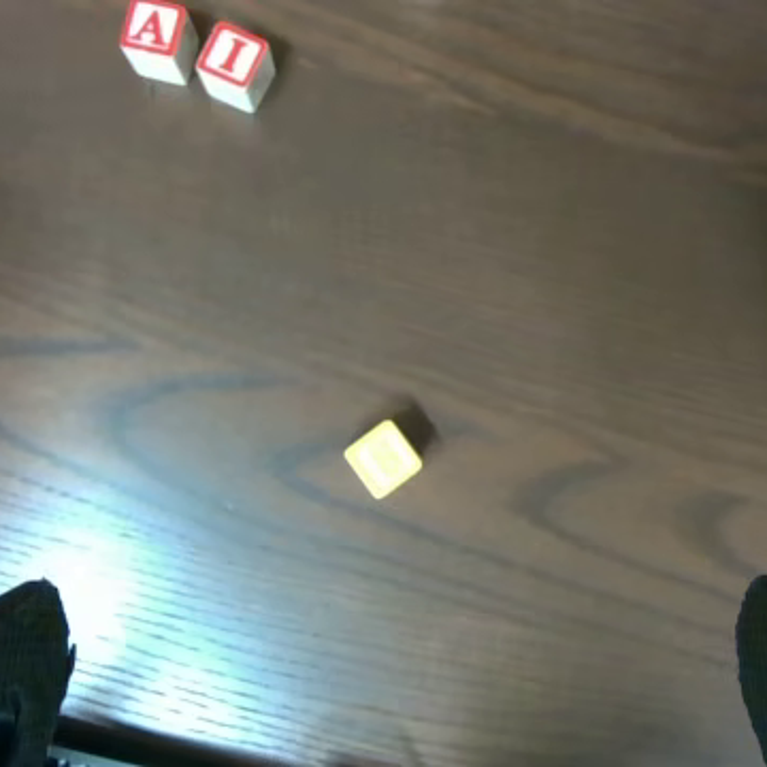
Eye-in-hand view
**Question:** Report fingertip-to-yellow block range. Measure in centimeters.
**Answer:** around 25.8 centimetres

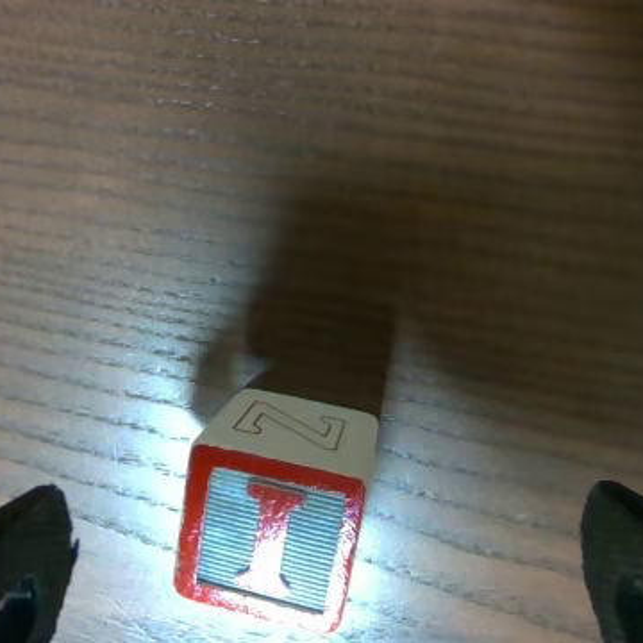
**Question:** Report fingertip-to-block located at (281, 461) range. Measure in centimeters.
**Answer:** around 1.3 centimetres

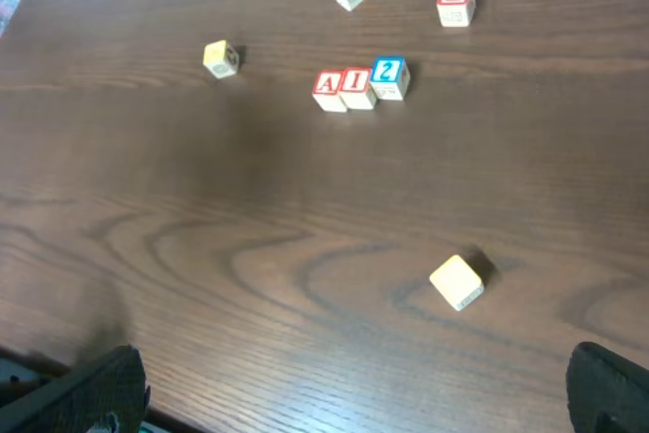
**Question:** Report fingertip-to-block located at (456, 3) range. Measure in centimeters.
**Answer:** around 42.9 centimetres

